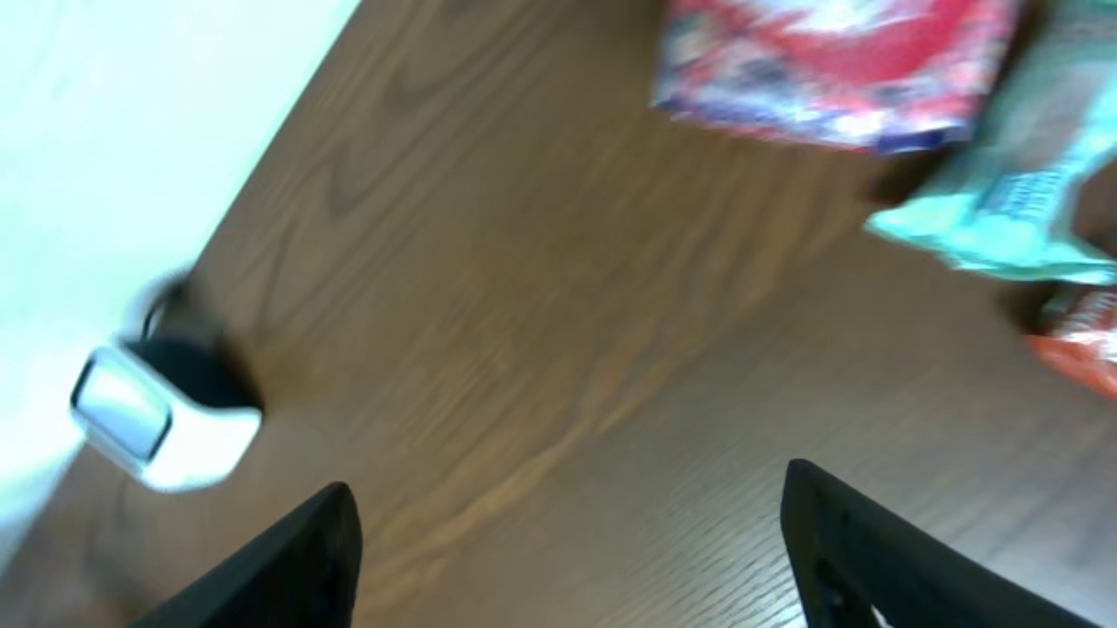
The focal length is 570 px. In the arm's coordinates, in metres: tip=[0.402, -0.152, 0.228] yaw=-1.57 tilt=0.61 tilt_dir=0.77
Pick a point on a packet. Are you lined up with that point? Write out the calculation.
Packet: at (859, 75)
Spot straight below the gripper: (747, 377)
Offset right in the picture ≈ 0.052 m
Offset up in the picture ≈ 0.133 m
Picture right, in the arm's axes = (cos(yaw), sin(yaw)) = (cos(-1.57), sin(-1.57)) = (0.001, -1.000)
Picture up, in the arm's axes = (-sin(yaw), cos(yaw)) = (1.000, 0.001)
Move = offset right × picture right + offset up × picture up = 0.052 × (0.001, -1.000) + 0.133 × (1.000, 0.001) = (0.133, -0.052) m
New position = tip + move = (0.402, -0.152) + (0.133, -0.052) = (0.535, -0.204) m
Distance to move = √(0.133² + (-0.052)²) = 0.143 m
Lined up (within 0.02 m)? 0.143 ≥ 0.02, so no
